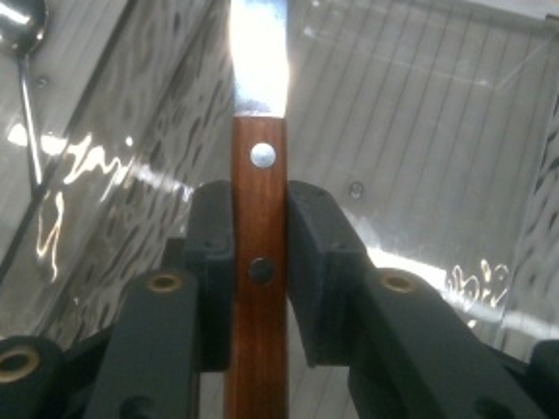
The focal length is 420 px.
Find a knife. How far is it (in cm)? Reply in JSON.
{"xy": [257, 373], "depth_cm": 8.2}
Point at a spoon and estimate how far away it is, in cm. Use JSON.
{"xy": [16, 12], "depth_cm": 23.2}
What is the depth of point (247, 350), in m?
0.082
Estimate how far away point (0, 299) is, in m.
0.131
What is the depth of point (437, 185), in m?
0.198
